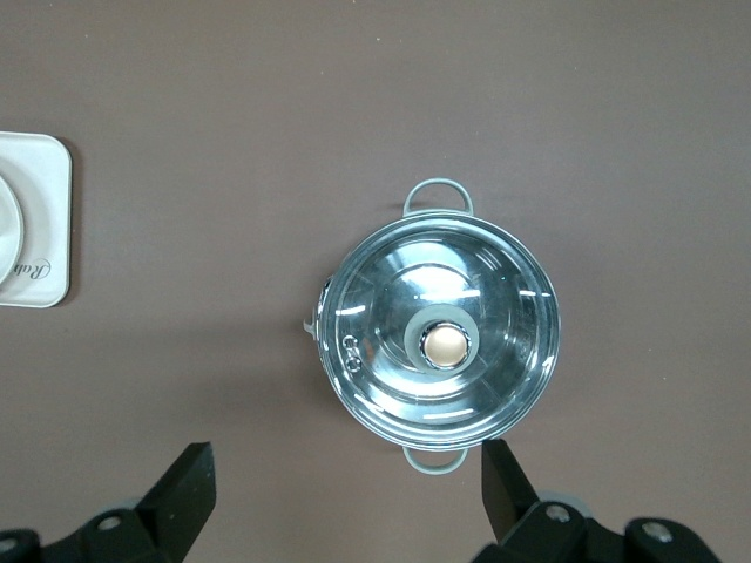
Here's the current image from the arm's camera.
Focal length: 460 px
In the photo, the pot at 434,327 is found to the right of the gripper.
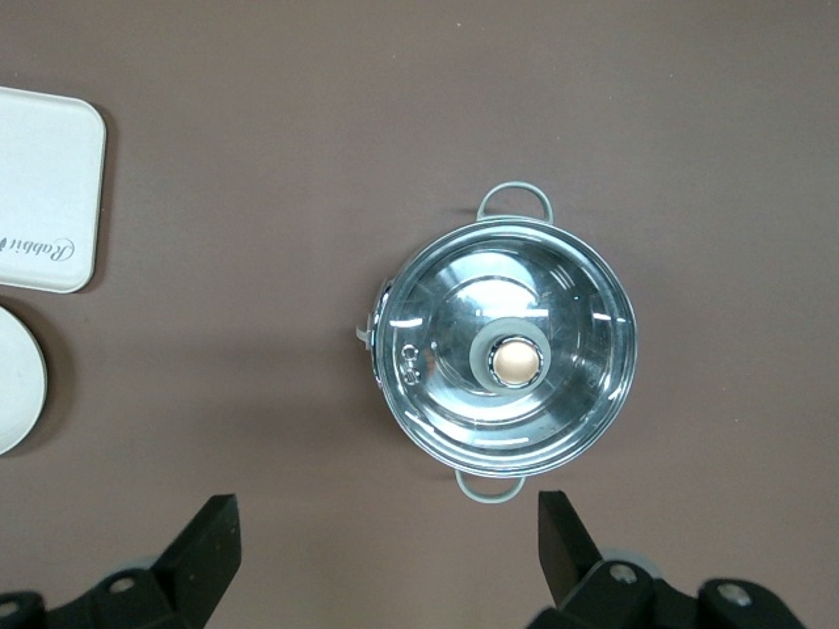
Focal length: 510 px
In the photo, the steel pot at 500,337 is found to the right of the gripper.
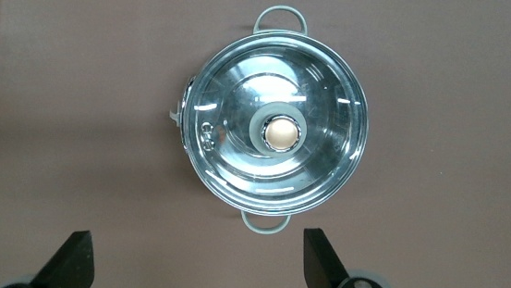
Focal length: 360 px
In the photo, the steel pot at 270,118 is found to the right of the gripper.
